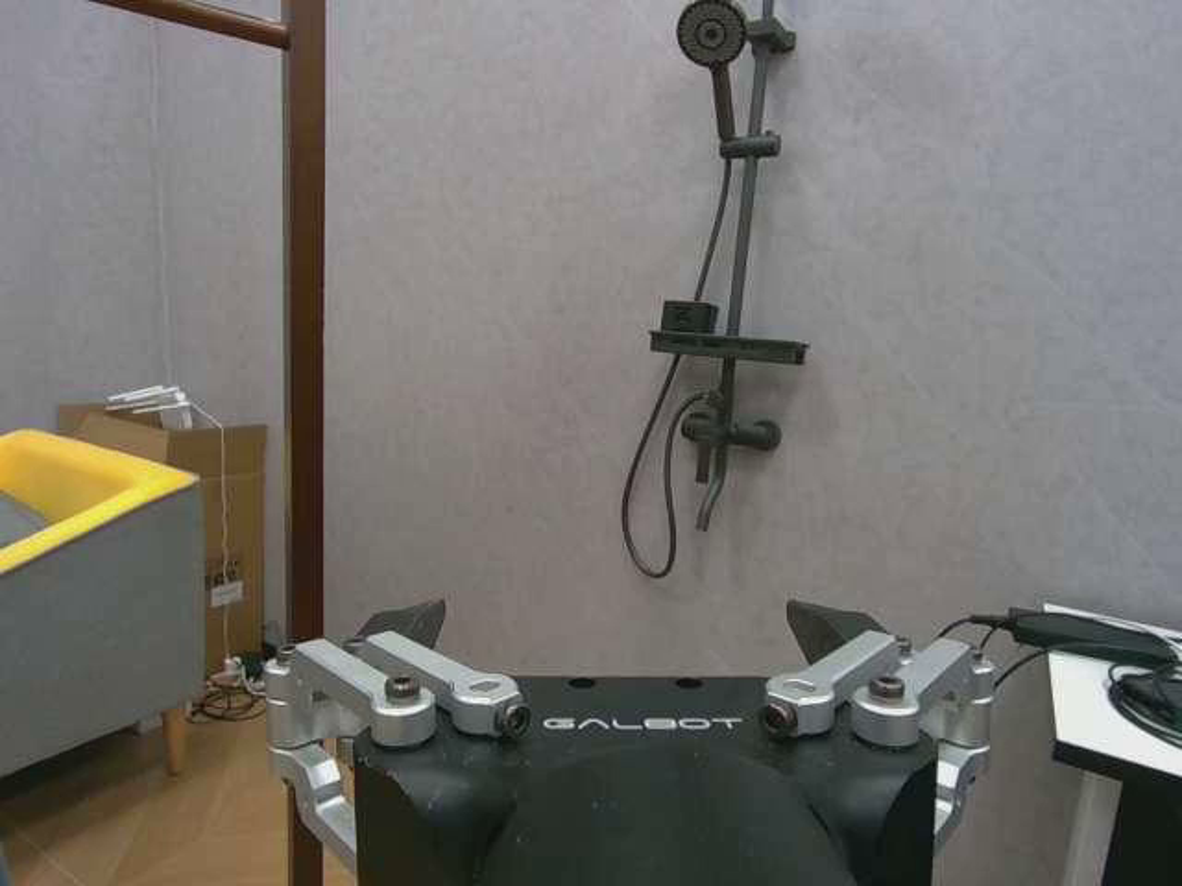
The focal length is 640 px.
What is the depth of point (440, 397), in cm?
156.7
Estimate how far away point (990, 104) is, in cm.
97.4
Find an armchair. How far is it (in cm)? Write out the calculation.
Location: (93, 591)
Edge pixels: (102, 447), (102, 735)
Apparent size = 735 - 447 = 288 px
True size ≈ 62.2 cm
Distance = focal length * true size / apparent size = 640 * 62.2 / 288 = 138.2 cm
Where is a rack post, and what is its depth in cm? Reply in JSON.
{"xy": [305, 314], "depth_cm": 66.6}
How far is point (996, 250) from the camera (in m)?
0.985
